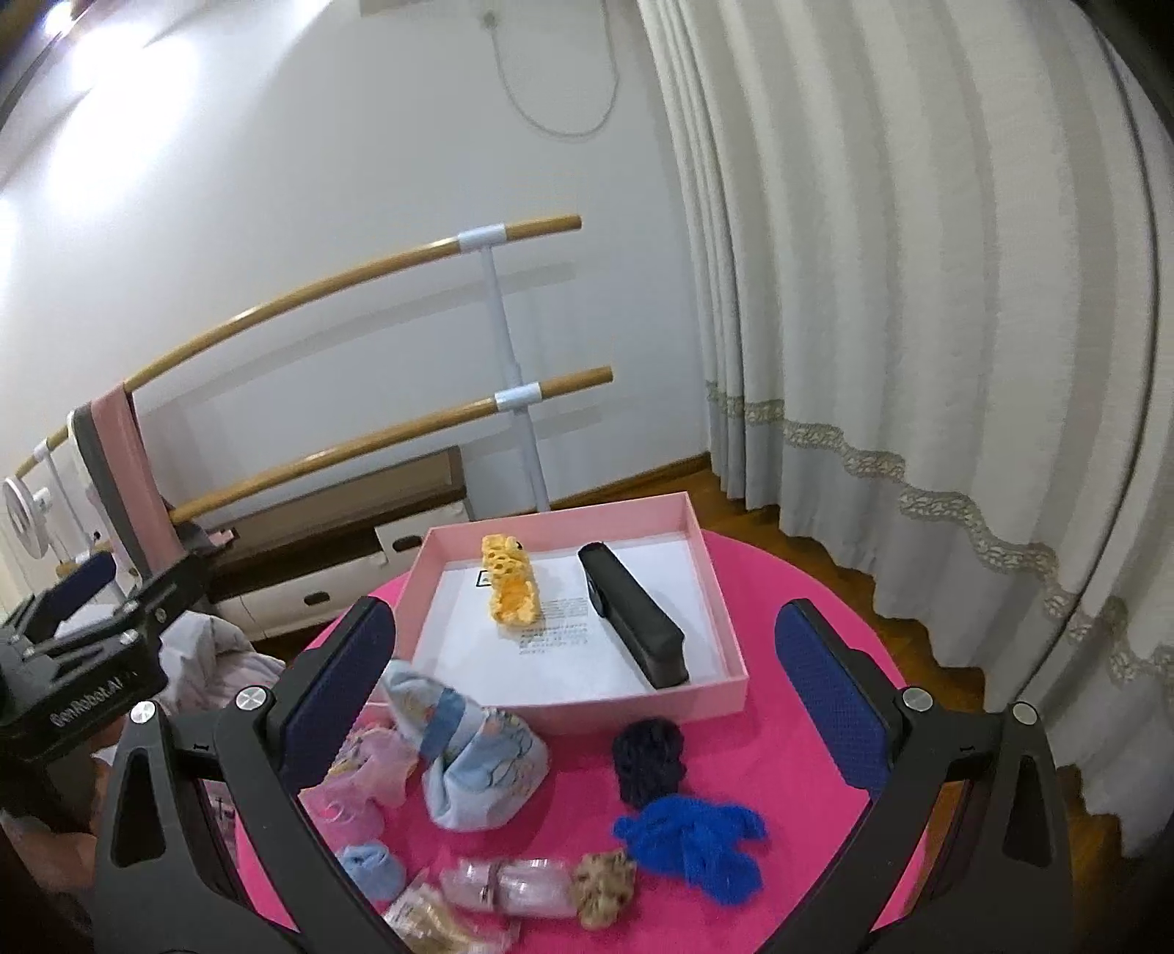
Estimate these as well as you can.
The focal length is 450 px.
**need width of the crocheted yellow toy
Tell me briefly.**
Just about 4.2 cm.

**Need the farther of the crocheted yellow toy and the smooth black case from the camera. Tell me briefly.**
That's the crocheted yellow toy.

**How far does the smooth black case @ x=630, y=617 sit from the crocheted yellow toy @ x=510, y=588? Tell me briefly.**
Around 13.5 cm, point to point.

